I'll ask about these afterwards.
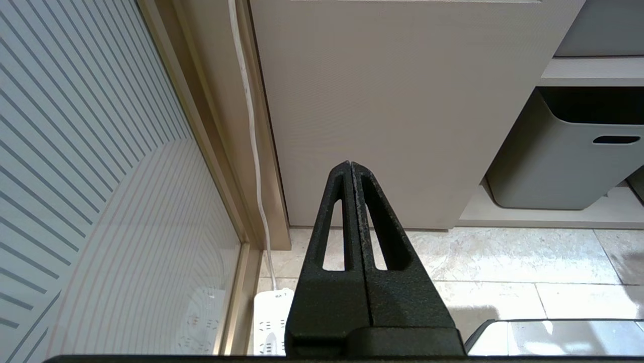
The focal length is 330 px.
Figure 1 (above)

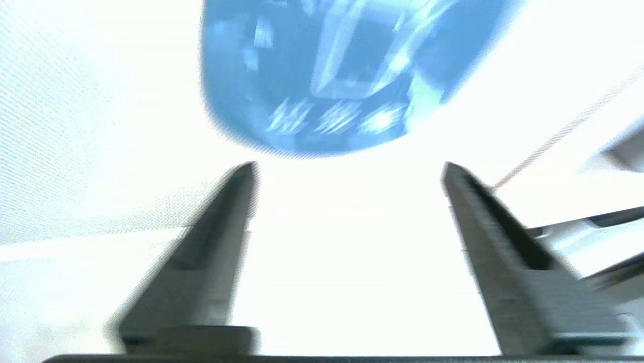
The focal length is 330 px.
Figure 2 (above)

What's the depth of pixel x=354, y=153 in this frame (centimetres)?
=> 17.3 cm
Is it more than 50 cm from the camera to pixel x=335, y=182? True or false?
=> false
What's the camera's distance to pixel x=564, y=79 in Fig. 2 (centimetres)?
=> 17.1 cm
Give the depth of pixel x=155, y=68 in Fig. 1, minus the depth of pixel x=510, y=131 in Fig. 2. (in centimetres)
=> 13.8 cm
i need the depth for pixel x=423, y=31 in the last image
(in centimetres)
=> 12.1 cm
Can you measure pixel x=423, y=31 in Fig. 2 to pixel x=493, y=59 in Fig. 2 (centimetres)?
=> 4.5 cm
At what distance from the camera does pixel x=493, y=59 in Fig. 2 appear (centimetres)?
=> 14.3 cm
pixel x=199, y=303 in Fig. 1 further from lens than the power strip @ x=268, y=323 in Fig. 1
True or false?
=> false
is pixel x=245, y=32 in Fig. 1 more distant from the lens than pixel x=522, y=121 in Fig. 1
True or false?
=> false
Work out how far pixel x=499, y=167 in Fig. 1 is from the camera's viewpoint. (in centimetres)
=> 79.6 cm
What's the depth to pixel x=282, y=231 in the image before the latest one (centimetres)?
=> 77.2 cm
